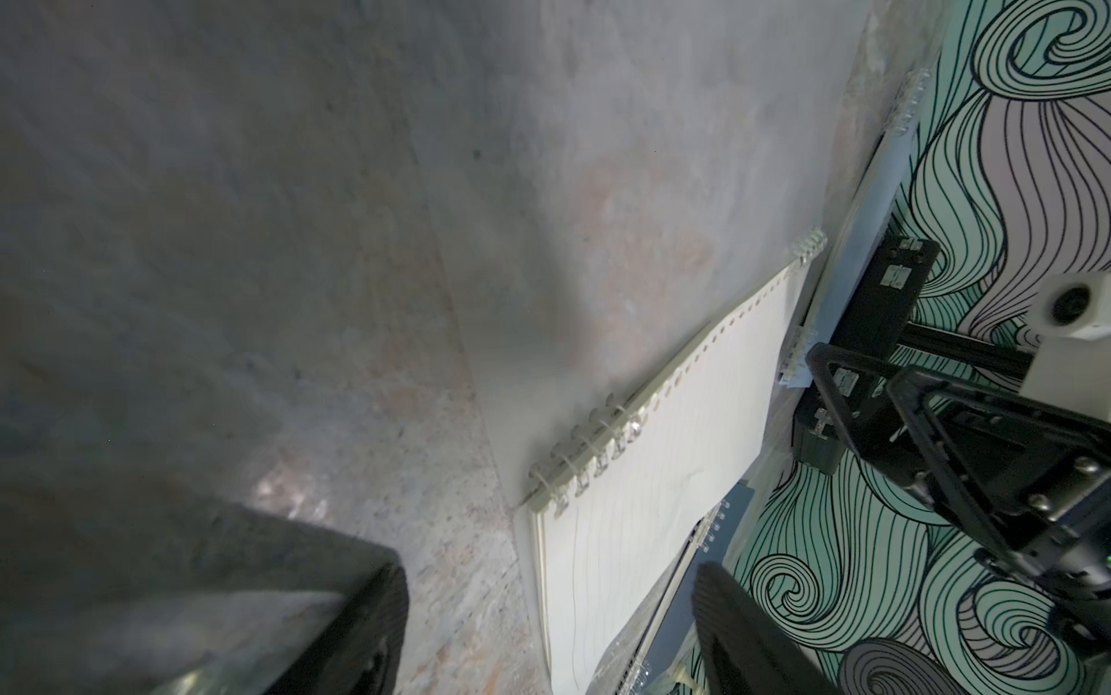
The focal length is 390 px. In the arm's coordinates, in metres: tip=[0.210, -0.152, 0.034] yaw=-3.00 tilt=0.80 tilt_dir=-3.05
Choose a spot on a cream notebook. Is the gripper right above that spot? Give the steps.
Cream notebook: at (646, 469)
Where the gripper would land: (479, 503)
Error right in the picture ~ 0.085 m
Error up in the picture ~ -0.043 m, ignoring height (the point only appears above the landing spot because of the viewpoint)
Picture right, in the arm's axes = (cos(yaw), sin(yaw)) = (cos(-3.00), sin(-3.00)) = (-0.990, -0.141)
Picture up, in the arm's axes = (-sin(yaw), cos(yaw)) = (0.141, -0.990)
Move = error right * picture right + error up * picture up = 0.085 * (-0.990, -0.141) + (-0.043) * (0.141, -0.990) = (-0.090, 0.031) m
New position = tip + move = (0.210, -0.152) + (-0.090, 0.031) = (0.120, -0.121) m
Length of the move = sqrt((-0.090)**2 + 0.031**2) = 0.095 m
Lined up (within 0.02 m)? 0.095 >= 0.02, so no
